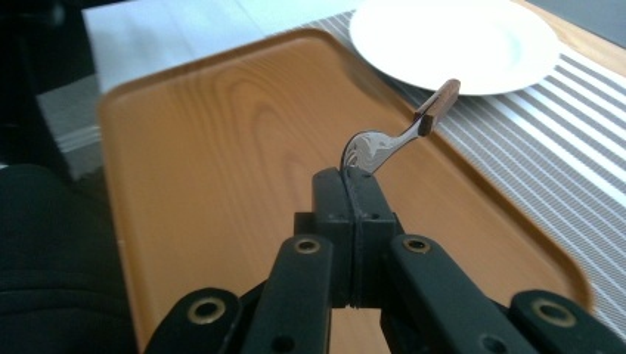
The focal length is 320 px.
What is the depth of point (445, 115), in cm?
30.9
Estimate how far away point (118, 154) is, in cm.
28.9
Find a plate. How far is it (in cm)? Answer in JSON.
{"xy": [456, 44], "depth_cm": 36.6}
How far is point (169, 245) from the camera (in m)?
0.234
